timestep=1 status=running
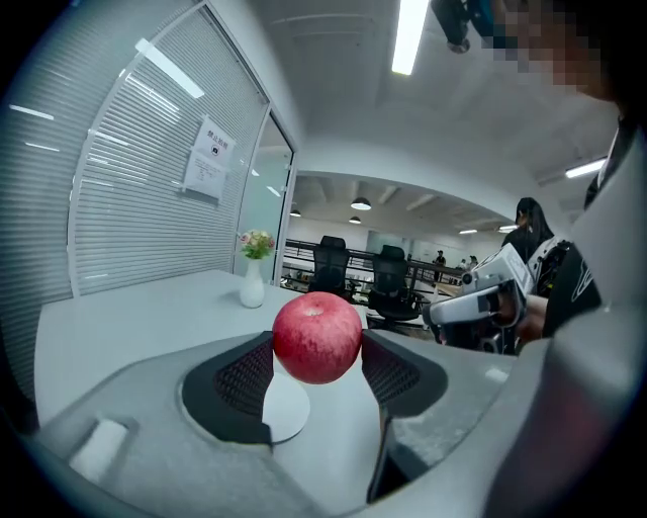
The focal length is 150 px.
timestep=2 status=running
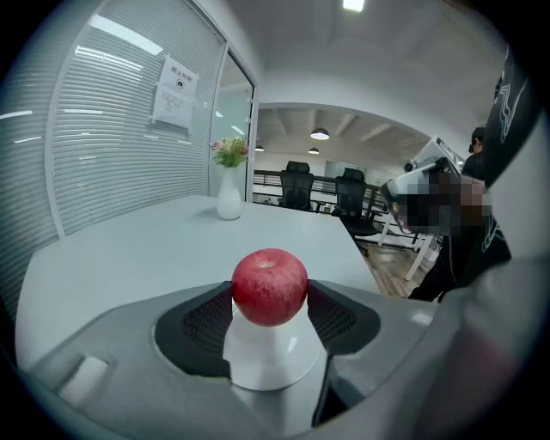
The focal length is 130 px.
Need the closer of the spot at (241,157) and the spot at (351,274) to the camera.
The spot at (351,274), it seems.
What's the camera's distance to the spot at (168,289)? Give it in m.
Depth: 0.174 m.
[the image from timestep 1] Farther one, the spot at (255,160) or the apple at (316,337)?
The spot at (255,160) is the farther one.
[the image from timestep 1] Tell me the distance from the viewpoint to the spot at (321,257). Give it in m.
About 2.179 m from the camera.
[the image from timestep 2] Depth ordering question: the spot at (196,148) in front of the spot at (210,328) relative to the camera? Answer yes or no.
No
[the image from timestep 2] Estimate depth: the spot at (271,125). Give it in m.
I'd estimate 3.518 m.
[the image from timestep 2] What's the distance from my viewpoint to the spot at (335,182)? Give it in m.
Approximately 1.742 m.
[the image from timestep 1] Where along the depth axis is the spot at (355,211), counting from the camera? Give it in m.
The spot at (355,211) sits about 3.992 m away.
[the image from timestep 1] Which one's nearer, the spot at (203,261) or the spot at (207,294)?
The closer one is the spot at (207,294).
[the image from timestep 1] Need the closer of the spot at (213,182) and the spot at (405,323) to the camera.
Pretty sure it's the spot at (213,182).
